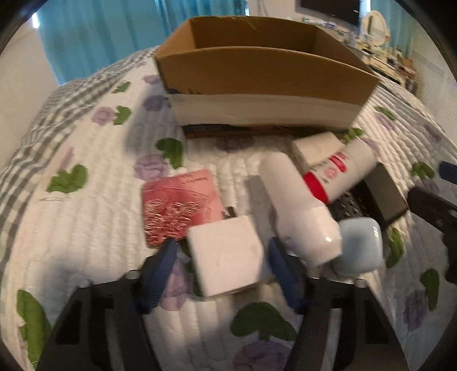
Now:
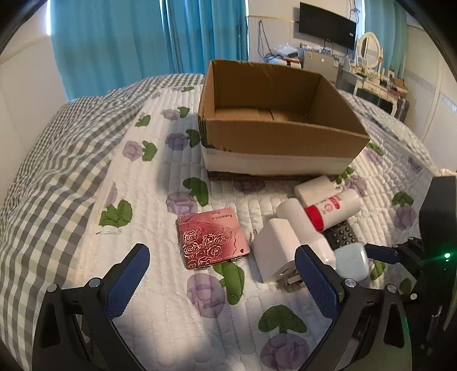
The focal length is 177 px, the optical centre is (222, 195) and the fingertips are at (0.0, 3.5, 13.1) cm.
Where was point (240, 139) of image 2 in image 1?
[210, 76]
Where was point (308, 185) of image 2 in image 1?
[308, 140]
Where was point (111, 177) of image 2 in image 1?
[71, 142]
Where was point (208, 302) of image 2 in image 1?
[170, 291]
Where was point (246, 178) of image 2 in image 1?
[231, 134]
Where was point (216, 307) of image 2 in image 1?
[178, 297]
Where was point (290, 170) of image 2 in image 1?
[281, 119]
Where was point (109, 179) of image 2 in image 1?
[68, 144]
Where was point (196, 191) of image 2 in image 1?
[170, 153]
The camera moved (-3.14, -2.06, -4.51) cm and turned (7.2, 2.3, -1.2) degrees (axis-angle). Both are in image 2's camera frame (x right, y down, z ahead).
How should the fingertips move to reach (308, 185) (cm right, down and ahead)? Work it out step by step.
In image 1: (308, 140)
Lens distortion: too large to triangulate
Depth ≈ 21.8 cm
Right of the camera ≈ 11.6 cm
Down from the camera ≈ -1.4 cm
From the fingertips = (right, down, depth) − fingertips = (11.6, -1.4, 21.8) − (0.0, 3.5, 13.1) = (11.6, -4.9, 8.7) cm
Between the fingers? no
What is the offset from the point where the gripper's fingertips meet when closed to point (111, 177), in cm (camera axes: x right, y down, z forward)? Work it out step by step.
In image 1: (71, 142)
Lens distortion: too large to triangulate
Depth ≈ 16.8 cm
Right of the camera ≈ -12.3 cm
Down from the camera ≈ -2.0 cm
From the fingertips = (right, down, depth) − fingertips = (-12.3, -2.0, 16.8) − (0.0, 3.5, 13.1) = (-12.3, -5.5, 3.7) cm
Between the fingers? no
